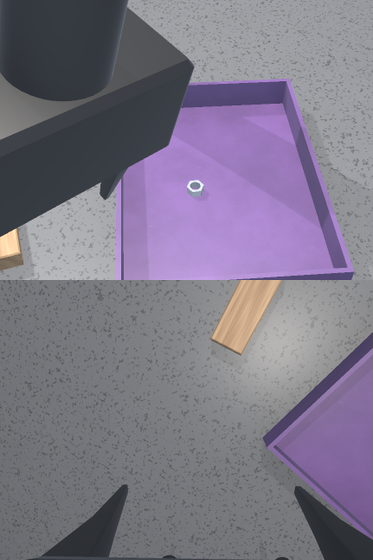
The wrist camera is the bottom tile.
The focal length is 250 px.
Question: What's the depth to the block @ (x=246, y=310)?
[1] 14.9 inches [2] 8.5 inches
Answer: [2] 8.5 inches

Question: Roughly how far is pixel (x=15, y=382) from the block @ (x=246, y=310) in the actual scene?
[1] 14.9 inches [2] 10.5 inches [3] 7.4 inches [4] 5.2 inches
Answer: [2] 10.5 inches

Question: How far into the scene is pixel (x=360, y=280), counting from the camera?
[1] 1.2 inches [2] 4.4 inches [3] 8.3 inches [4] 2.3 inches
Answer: [3] 8.3 inches

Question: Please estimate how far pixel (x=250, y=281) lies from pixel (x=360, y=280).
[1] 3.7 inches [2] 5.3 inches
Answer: [1] 3.7 inches

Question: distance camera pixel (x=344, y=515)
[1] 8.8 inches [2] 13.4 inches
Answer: [1] 8.8 inches

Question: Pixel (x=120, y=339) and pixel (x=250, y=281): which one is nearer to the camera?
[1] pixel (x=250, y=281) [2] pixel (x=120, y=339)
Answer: [1] pixel (x=250, y=281)

